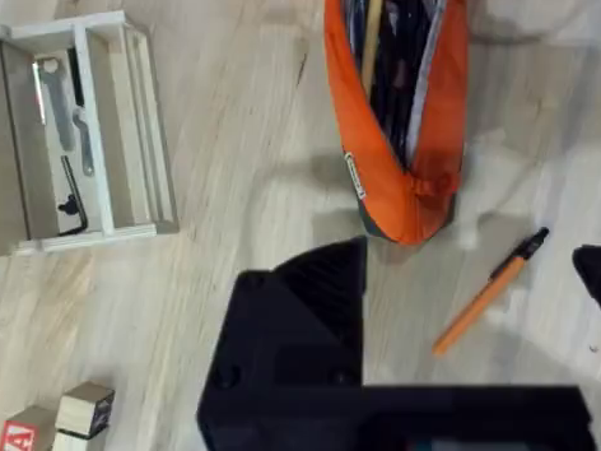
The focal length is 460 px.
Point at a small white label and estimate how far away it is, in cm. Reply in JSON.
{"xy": [349, 156], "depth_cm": 35.1}
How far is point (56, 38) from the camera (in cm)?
38.8
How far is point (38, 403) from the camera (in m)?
0.428
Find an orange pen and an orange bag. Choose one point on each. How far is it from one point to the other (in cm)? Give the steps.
Orange pen: pixel (511, 266), depth ≈ 40.3 cm
Orange bag: pixel (405, 196), depth ≈ 32.5 cm
Gap in the image plane ≈ 11.3 cm
Depth gap = 40.3 - 32.5 = 7.8 cm
Straight-line distance = sqrt(gap in the image plane^2 + depth gap^2) = sqrt(11.3^2 + 7.8^2) = 13.7 cm
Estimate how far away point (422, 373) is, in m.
0.416
